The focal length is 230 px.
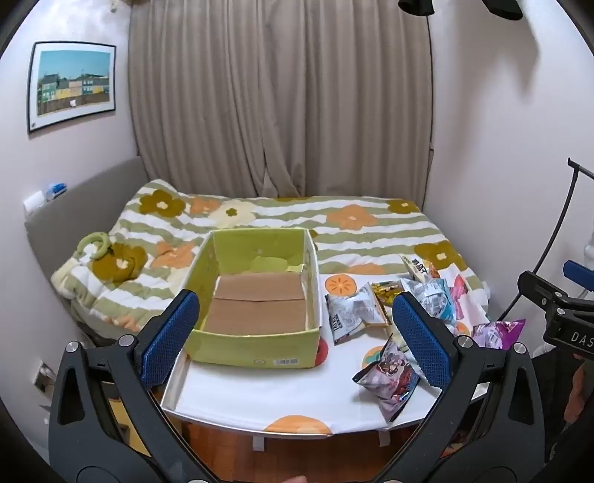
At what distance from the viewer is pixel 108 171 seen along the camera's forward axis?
1.053 metres

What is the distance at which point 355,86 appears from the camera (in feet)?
4.061

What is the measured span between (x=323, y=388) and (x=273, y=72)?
1.550 m

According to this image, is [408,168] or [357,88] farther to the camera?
[408,168]

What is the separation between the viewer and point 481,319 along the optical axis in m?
0.365

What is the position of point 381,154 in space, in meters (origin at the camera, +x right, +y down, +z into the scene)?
(0.603, -0.520, 1.496)

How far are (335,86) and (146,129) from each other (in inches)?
53.79

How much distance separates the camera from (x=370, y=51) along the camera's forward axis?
112.0 cm

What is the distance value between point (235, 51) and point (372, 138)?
1.093 meters

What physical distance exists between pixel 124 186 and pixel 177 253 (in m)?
0.717

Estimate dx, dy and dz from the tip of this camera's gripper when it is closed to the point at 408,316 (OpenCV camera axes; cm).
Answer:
(5.4, 0.8, -3.5)

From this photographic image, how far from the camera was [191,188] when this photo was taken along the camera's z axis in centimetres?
163.4

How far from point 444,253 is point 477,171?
491mm

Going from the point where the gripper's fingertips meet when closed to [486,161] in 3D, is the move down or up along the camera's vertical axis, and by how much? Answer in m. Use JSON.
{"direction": "up", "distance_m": 0.370}

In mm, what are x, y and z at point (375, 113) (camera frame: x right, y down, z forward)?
(527, -765, 1342)

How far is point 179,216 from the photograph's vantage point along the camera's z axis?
121.8 centimetres

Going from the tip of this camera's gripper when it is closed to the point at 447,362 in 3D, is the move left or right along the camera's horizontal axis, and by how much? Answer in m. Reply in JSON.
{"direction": "right", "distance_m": 0.055}

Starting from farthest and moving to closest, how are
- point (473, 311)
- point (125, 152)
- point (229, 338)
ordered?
point (125, 152) > point (473, 311) > point (229, 338)

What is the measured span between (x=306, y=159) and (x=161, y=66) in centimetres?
127.9

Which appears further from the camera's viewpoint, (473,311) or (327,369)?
(473,311)

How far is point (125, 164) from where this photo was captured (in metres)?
1.217

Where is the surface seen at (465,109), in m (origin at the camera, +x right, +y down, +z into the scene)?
(0.948, -0.666, 0.897)

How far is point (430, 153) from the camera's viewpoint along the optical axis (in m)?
1.357

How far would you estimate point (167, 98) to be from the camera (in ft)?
4.033

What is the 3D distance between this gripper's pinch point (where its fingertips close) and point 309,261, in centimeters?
38.5

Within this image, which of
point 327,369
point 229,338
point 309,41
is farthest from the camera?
point 309,41

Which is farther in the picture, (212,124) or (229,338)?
(212,124)
